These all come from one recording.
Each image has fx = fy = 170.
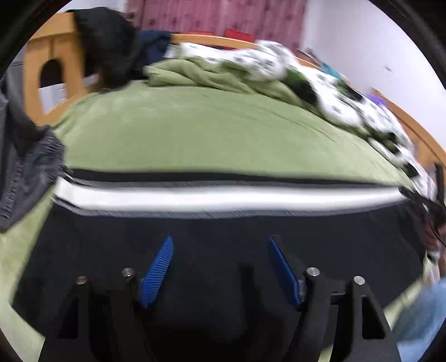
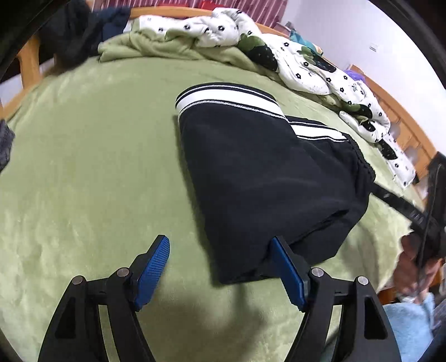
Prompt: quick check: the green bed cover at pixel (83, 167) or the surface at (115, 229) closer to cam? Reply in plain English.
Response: Going with the surface at (115, 229).

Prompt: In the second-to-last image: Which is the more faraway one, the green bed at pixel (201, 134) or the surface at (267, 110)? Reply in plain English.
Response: The surface at (267, 110), I'd say.

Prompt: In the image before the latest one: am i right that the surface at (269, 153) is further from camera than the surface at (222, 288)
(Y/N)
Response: Y

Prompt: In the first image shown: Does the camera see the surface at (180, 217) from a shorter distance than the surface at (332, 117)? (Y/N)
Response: Y

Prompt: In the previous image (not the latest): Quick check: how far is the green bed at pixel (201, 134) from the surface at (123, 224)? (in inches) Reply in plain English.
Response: roughly 9.1 inches

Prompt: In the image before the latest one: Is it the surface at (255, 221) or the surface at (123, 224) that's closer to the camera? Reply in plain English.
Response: The surface at (123, 224) is closest.

